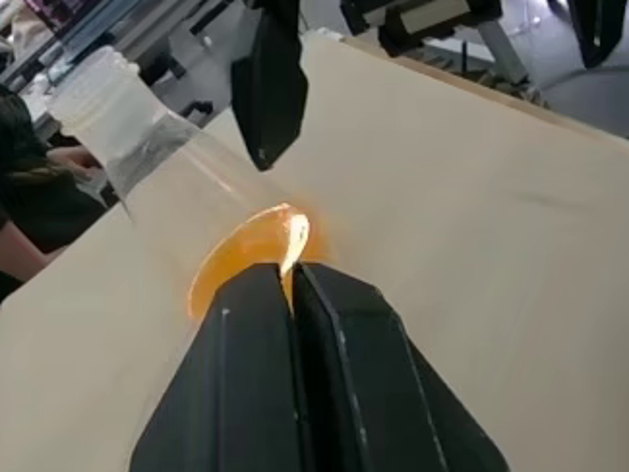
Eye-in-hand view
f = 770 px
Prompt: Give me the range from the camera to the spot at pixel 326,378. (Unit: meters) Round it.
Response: 0.07 meters

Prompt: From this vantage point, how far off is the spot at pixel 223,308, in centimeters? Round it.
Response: 8 centimeters

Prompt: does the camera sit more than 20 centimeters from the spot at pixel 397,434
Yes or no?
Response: no

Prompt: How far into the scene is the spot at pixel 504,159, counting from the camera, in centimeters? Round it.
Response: 41 centimeters

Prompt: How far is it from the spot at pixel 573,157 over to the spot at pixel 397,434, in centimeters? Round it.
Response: 34 centimeters

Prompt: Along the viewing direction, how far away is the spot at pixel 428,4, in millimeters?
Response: 246 millimeters

